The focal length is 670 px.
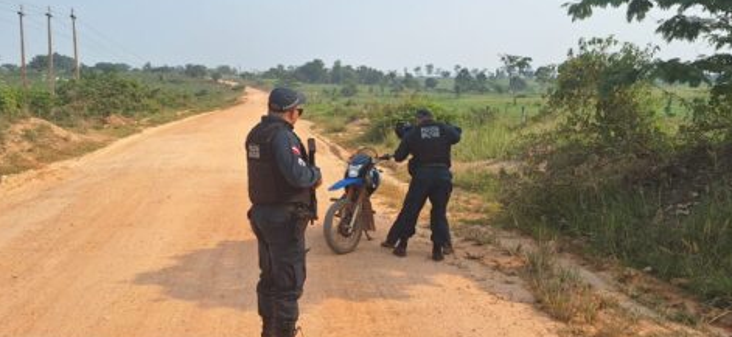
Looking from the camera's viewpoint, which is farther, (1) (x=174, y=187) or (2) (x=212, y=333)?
(1) (x=174, y=187)

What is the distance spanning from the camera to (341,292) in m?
5.89

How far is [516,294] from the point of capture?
19.5ft

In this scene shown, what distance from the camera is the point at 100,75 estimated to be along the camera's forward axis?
40.3 meters

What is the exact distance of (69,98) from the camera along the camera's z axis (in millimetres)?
31249

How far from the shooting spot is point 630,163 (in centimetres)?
904

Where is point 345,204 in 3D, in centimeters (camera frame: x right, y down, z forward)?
(-22, 40, 739)

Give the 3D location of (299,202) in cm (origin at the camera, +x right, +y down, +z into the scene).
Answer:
(-42, 22, 427)

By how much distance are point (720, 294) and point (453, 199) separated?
5599 millimetres

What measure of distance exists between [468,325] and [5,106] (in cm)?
1971

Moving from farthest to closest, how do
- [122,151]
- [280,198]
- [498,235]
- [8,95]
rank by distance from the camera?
[8,95] > [122,151] > [498,235] > [280,198]

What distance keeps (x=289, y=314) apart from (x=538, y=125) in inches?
294

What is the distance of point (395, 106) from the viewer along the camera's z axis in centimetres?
2554

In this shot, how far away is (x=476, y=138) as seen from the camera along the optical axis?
60.0 feet

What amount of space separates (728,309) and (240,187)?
8202 mm

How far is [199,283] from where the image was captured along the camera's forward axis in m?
6.15

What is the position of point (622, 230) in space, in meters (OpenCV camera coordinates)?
(3.06, 0.74, 7.75)

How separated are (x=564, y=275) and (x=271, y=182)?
3279mm

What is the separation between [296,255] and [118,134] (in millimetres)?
20821

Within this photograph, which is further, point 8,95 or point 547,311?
point 8,95

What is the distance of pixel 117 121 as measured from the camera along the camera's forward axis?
92.7 feet

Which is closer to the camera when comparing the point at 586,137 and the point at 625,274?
the point at 625,274

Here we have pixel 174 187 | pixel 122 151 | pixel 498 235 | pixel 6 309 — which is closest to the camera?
pixel 6 309
